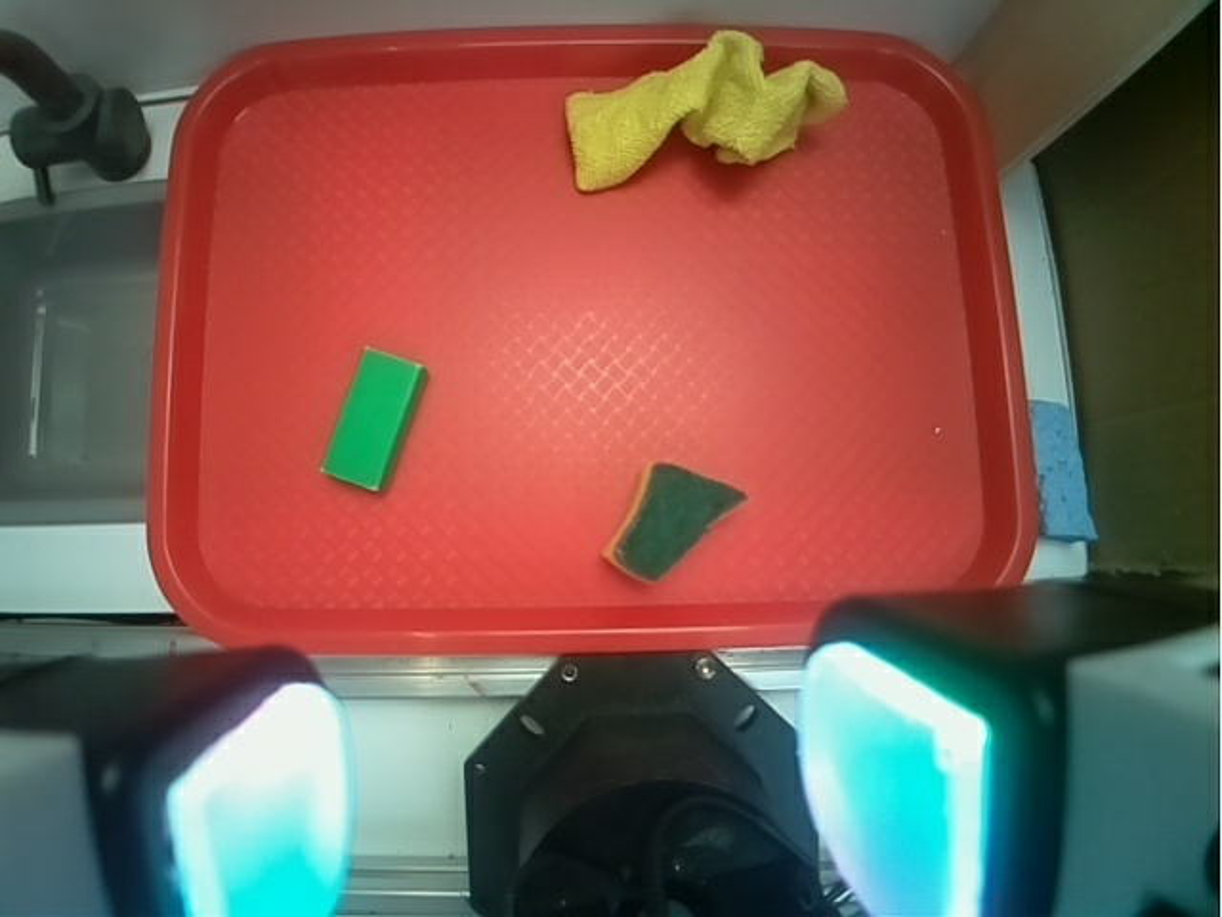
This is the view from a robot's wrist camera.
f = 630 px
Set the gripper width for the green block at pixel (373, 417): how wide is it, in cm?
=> 3.1 cm
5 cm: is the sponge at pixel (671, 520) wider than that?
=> no
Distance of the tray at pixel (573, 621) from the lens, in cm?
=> 28.6 cm
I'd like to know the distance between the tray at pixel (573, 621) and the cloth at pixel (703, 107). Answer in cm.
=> 23.9 cm
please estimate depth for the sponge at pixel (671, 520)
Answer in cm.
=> 27.1 cm
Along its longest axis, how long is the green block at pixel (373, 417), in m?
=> 0.061 m
